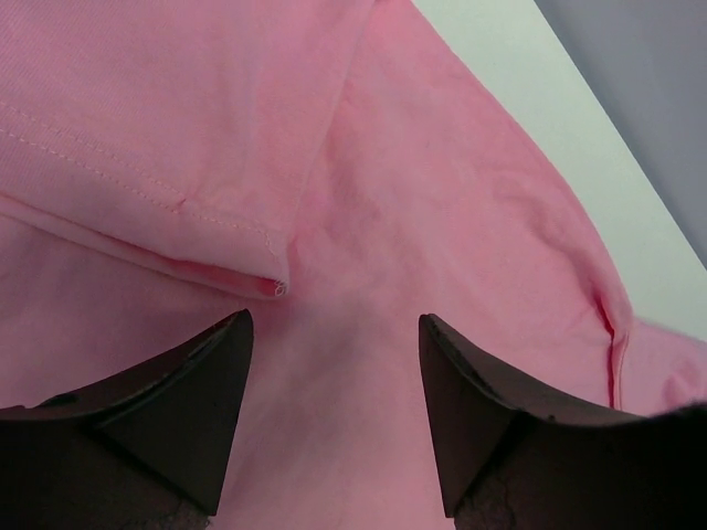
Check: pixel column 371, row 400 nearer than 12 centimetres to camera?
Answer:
Nope.
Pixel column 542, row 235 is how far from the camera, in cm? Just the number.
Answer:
25.1
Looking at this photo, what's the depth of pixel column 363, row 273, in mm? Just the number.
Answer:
189
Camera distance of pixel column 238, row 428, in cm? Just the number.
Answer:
16.3
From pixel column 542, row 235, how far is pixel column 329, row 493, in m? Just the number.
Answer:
0.179
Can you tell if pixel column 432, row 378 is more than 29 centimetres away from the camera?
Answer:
Nope.
